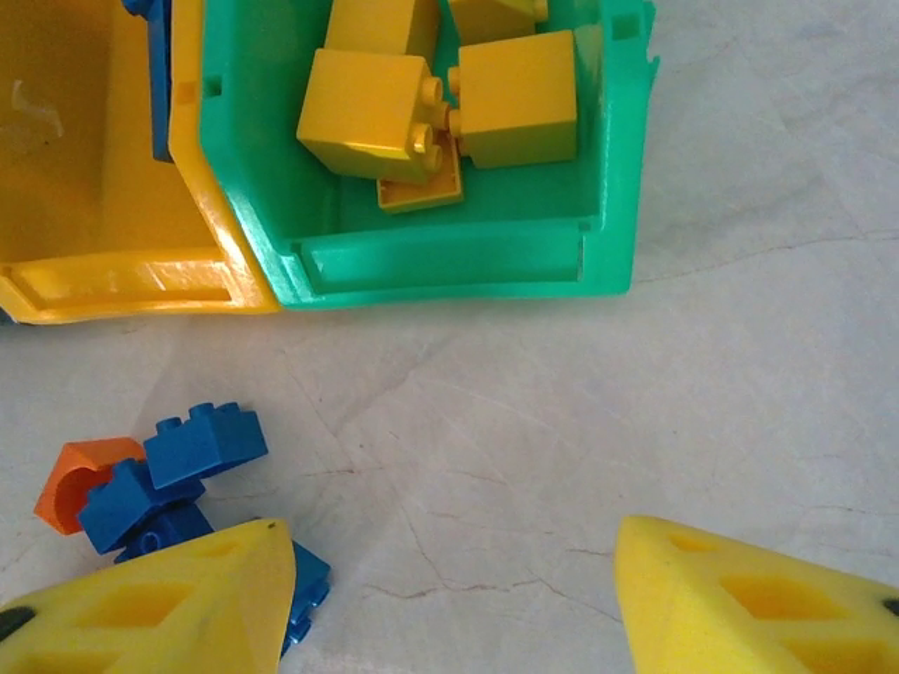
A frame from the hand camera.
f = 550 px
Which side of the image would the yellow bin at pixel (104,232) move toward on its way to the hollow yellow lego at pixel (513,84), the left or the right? Right
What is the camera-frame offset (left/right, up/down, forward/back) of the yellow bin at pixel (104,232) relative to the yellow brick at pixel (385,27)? Left: 13.6cm; down: 6.1cm; forward: 5.9cm
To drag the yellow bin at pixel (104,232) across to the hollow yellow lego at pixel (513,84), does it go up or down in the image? Up
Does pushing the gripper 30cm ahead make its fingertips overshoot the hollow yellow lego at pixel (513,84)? Yes
